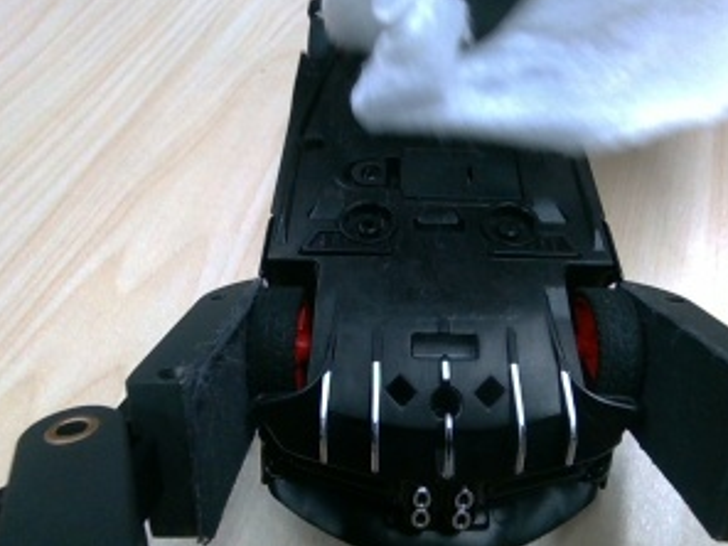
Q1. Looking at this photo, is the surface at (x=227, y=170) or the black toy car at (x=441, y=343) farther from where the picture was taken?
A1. The surface at (x=227, y=170)

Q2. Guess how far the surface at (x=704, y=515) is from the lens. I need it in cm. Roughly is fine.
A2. 7 centimetres

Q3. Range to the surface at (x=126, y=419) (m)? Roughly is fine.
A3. 0.06 metres

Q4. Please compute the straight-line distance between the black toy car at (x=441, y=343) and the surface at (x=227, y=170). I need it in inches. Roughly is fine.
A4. 4 inches

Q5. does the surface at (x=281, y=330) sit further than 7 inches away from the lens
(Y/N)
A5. N

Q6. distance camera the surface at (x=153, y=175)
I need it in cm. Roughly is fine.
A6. 17 centimetres

